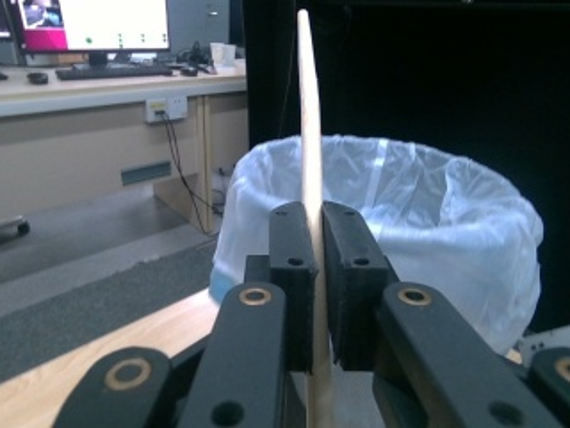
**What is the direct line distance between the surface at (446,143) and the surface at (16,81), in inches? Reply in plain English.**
A string stretched from the surface at (446,143) to the surface at (16,81) would measure 58.0 in.

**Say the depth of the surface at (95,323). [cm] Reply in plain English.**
Relative to the camera, the surface at (95,323) sits at a depth of 130.7 cm.

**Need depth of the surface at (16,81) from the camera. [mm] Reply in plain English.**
The distance from the camera to the surface at (16,81) is 1330 mm.

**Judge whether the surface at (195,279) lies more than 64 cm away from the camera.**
Yes.

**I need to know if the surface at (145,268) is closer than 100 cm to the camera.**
No.

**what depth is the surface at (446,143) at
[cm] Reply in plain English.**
The distance between the lens and the surface at (446,143) is 120.0 cm.

